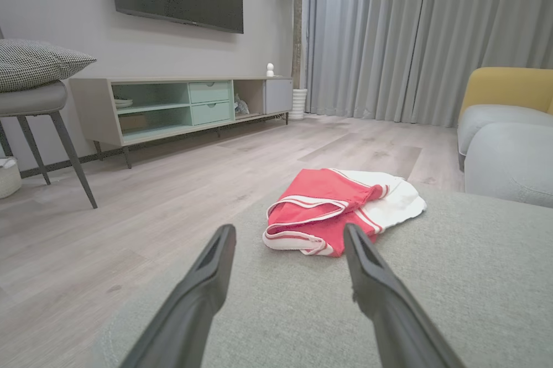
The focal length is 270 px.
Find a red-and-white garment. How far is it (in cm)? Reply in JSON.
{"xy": [333, 196], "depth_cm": 33.2}
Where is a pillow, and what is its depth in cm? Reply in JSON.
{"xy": [3, 65], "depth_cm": 81.4}
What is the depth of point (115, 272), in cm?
81.7
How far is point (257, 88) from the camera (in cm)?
260.1
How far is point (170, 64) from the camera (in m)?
2.061
